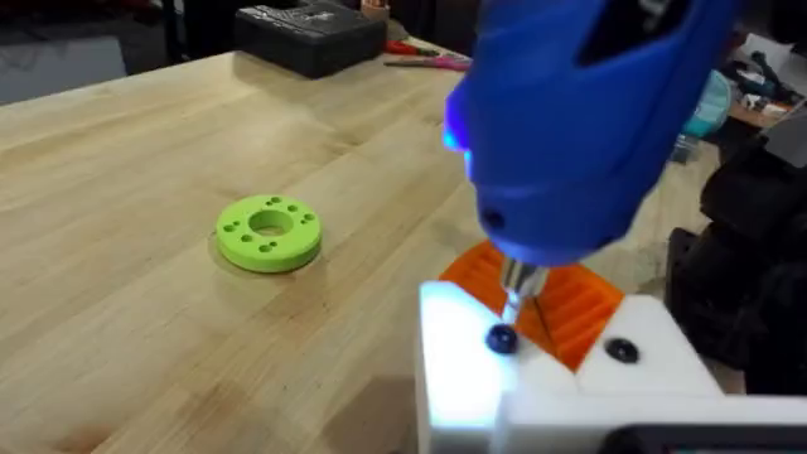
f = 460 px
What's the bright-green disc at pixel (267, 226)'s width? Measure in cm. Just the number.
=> 8.5
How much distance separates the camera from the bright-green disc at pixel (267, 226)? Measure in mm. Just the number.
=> 418
